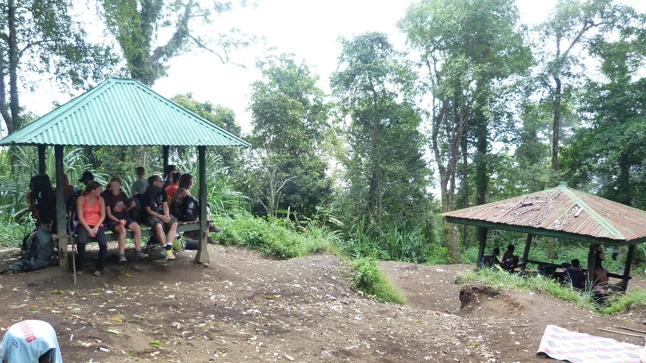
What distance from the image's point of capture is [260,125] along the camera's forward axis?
14.9 meters

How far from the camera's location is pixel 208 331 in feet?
15.3

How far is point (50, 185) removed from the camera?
604 cm

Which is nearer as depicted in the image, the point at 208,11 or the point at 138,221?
the point at 138,221

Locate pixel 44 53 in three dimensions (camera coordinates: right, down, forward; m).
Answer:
(-6.77, -3.12, 10.33)

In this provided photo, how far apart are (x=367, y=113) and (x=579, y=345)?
36.7ft

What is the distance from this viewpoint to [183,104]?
1845 centimetres

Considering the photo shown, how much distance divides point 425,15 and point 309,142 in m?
6.18

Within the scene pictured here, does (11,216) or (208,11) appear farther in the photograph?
(208,11)

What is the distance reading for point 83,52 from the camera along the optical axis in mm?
10570

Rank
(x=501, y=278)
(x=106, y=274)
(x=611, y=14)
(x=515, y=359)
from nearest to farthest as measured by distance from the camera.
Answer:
1. (x=515, y=359)
2. (x=106, y=274)
3. (x=501, y=278)
4. (x=611, y=14)

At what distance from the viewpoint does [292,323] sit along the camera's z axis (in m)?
5.37

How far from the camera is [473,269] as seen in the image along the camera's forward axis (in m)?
11.3

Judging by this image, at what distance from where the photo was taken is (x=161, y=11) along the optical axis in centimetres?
1502

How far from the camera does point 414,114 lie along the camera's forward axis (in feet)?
51.5

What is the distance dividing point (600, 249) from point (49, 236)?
1042 centimetres

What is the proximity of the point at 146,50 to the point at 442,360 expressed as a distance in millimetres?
13993

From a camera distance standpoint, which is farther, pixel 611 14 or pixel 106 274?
pixel 611 14

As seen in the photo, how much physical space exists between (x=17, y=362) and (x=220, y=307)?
3240 mm

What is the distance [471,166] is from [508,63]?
4.59m

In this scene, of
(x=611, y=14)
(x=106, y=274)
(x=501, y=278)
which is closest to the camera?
(x=106, y=274)

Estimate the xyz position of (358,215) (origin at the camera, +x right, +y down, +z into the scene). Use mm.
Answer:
(1306, 1235, 15461)

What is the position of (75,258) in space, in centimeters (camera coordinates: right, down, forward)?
(-357, 112, 614)
